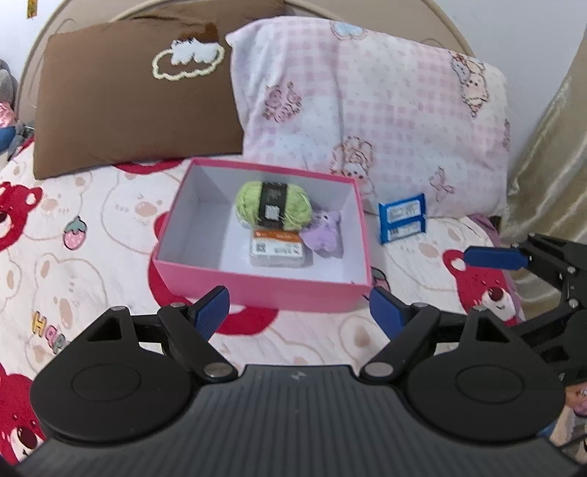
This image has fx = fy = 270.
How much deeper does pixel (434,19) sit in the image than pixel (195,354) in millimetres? about 362 millimeters
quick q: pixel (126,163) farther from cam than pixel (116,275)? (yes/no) yes
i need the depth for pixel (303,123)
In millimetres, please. about 474 millimeters
